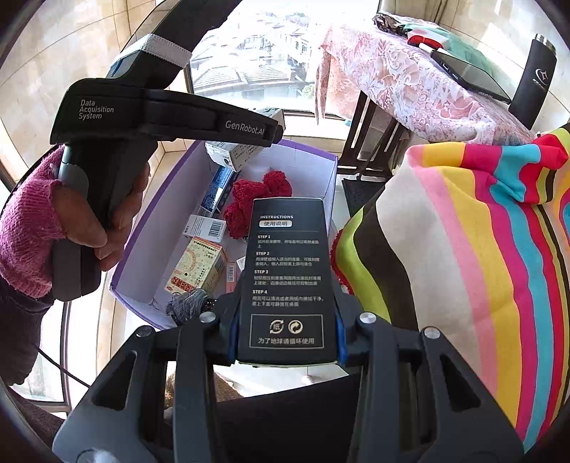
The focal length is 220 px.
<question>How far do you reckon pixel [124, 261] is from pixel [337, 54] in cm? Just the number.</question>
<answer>76.8</answer>
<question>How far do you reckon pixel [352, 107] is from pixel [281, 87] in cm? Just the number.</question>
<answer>46.2</answer>
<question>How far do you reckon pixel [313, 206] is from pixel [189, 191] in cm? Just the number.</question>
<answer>30.3</answer>
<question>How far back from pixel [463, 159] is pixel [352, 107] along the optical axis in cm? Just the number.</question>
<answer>69.7</answer>
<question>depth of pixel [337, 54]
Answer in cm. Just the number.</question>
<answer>54.3</answer>
